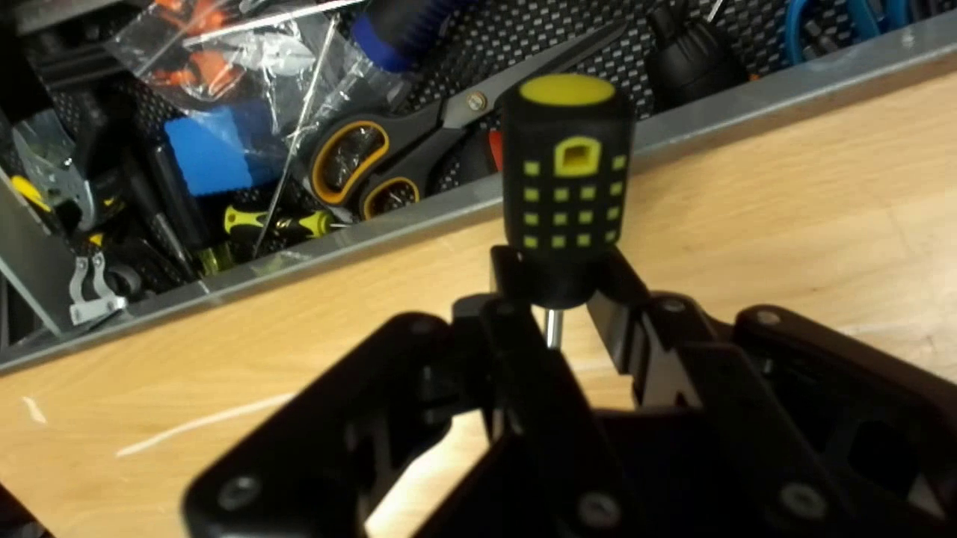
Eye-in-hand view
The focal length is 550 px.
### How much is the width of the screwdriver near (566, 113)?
3.0 centimetres

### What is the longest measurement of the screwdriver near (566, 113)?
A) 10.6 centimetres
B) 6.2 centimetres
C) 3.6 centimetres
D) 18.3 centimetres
B

